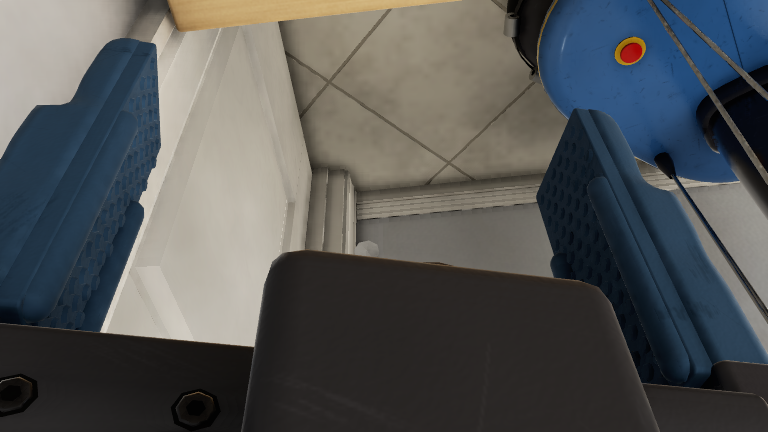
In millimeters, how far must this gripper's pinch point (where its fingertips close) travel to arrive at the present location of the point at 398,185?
1375

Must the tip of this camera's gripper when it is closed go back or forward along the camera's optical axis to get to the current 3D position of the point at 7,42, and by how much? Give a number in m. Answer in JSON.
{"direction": "forward", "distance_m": 0.108}

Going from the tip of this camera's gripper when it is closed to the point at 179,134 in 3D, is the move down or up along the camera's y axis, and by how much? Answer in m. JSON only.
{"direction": "up", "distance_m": 0.031}

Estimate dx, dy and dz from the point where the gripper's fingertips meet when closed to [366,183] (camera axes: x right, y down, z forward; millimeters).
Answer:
(-36, -54, 1367)

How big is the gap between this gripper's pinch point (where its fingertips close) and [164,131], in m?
0.27

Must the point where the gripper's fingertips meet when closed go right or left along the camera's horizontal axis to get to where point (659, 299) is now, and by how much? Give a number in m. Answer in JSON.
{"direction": "right", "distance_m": 0.050}

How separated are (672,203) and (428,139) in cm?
133.0

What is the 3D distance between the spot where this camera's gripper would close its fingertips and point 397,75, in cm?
121.6

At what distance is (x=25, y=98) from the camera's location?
273mm

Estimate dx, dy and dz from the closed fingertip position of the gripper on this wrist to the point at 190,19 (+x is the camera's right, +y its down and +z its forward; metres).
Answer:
(-0.114, -0.099, 0.244)

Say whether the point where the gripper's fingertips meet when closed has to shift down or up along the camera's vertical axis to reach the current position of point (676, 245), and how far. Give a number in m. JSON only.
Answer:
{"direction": "down", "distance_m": 0.027}

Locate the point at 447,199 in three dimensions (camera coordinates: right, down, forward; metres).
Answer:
(0.145, -0.038, 1.490)

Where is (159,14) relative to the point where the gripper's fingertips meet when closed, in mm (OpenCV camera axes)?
(-132, -101, 241)

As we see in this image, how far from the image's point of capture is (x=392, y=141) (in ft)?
4.75

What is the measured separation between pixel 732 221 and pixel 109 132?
4.784 ft

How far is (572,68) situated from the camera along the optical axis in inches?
40.99

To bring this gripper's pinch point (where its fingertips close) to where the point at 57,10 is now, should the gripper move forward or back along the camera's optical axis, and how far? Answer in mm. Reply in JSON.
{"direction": "forward", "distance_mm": 149}

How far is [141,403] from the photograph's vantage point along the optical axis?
0.07 meters

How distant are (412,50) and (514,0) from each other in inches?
10.15

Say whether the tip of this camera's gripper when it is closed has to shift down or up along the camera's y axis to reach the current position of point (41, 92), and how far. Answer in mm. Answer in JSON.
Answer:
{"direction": "up", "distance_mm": 33}
